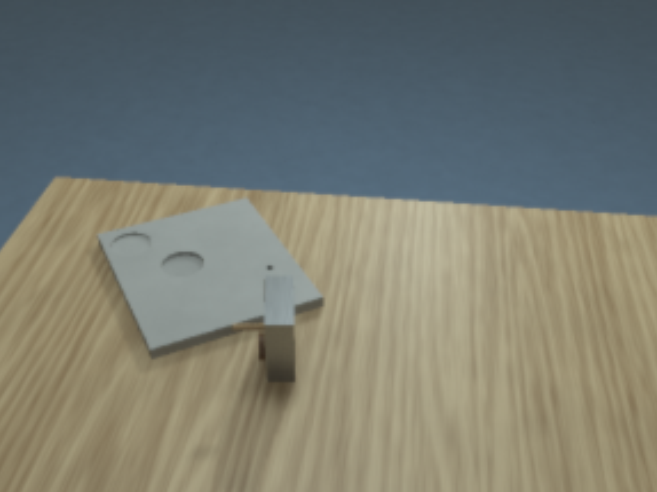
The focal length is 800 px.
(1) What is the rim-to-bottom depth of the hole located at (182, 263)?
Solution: 0.2 in
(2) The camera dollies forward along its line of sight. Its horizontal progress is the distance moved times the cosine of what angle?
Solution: 35 degrees
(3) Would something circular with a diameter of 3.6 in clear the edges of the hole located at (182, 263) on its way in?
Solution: no
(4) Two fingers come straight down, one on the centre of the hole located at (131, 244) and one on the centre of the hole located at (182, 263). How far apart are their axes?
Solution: 2.6 in
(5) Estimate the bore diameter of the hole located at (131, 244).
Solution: 1.6 in
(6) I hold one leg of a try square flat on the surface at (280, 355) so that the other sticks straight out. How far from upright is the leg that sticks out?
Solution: 90 degrees
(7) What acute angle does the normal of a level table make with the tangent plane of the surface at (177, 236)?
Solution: 90 degrees
